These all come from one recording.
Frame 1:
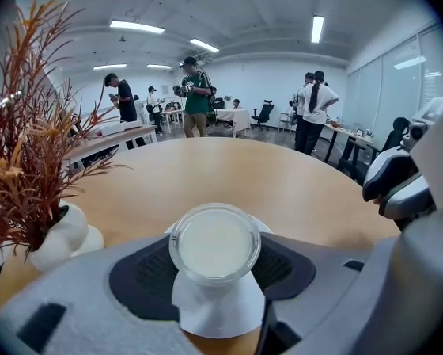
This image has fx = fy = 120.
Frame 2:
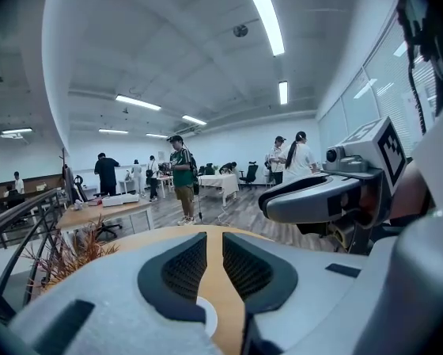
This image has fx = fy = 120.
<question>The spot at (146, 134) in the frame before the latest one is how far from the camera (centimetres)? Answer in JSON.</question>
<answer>{"result_cm": 99.4}</answer>
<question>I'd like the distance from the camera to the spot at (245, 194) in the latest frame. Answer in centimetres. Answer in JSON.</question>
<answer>{"result_cm": 404.6}</answer>
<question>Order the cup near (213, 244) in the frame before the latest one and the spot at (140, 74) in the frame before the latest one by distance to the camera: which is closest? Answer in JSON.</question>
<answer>{"result": "cup near (213, 244) in the frame before the latest one"}</answer>
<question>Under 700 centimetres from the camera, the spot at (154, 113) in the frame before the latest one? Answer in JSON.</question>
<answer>{"result": true}</answer>
